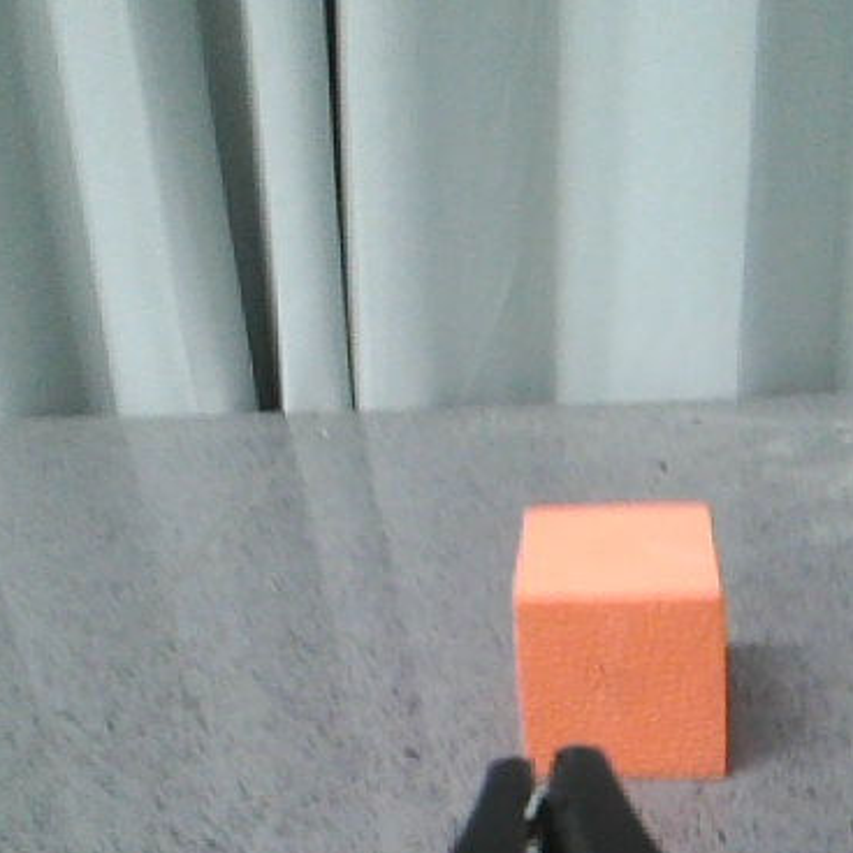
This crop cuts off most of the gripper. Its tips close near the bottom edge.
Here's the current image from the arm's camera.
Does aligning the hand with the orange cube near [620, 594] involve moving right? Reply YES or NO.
YES
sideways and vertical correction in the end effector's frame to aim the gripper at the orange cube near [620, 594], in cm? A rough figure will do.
2cm to the right and 6cm down
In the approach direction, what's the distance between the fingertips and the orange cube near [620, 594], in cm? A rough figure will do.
19cm
